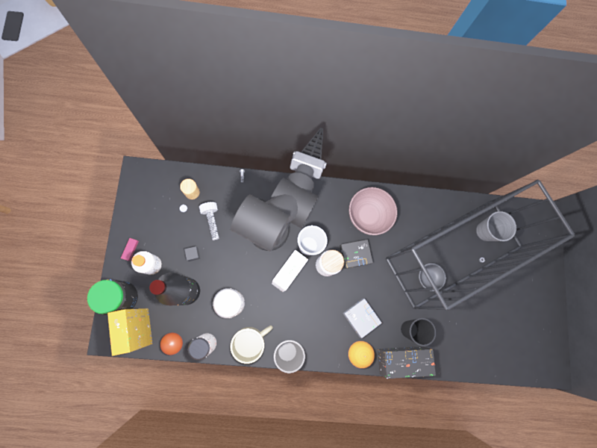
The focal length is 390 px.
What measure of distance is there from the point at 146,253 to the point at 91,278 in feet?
2.823

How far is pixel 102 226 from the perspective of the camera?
174.2 cm

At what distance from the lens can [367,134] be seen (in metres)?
1.221

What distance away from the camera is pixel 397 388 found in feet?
5.602

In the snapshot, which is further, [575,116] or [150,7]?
[575,116]

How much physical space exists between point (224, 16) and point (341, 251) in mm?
672

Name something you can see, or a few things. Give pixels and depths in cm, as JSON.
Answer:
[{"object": "cylinder", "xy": [189, 189], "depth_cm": 108.7}, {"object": "box", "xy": [362, 318], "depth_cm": 108.5}, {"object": "can", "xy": [228, 303], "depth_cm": 98.5}]

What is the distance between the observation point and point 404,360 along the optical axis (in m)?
1.033

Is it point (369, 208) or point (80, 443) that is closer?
point (369, 208)

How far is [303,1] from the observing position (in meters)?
2.059

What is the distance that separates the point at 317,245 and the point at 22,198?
144.2 cm

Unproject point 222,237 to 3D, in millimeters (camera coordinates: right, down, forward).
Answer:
(-221, 38, 1128)

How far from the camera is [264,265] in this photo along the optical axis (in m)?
1.121

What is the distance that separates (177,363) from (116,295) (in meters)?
0.818

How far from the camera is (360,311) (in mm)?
1088

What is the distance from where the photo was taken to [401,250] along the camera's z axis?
114.5 centimetres

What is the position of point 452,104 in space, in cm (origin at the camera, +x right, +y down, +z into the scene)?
(40.3, -31.1, 101.3)

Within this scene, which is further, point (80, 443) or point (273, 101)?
point (80, 443)
